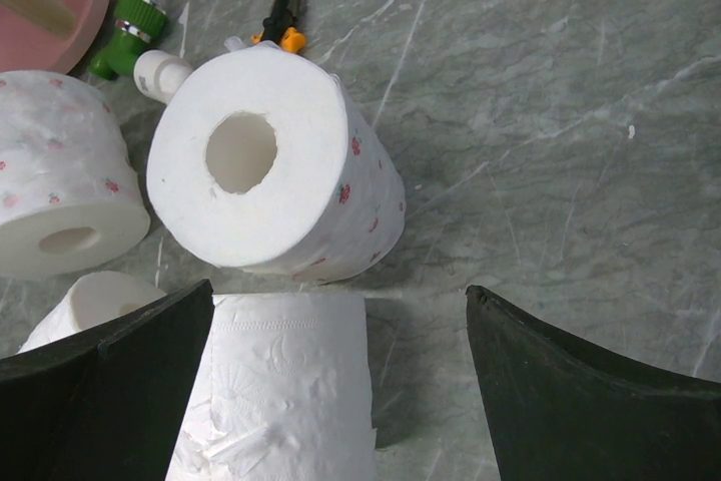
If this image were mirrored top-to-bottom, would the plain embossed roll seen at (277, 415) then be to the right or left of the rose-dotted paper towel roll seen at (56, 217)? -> right
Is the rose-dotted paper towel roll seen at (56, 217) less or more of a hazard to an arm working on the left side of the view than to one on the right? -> more
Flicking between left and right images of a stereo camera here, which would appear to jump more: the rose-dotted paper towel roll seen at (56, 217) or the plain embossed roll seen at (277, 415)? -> the plain embossed roll
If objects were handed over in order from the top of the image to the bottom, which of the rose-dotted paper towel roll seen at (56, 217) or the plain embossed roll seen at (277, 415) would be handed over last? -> the plain embossed roll
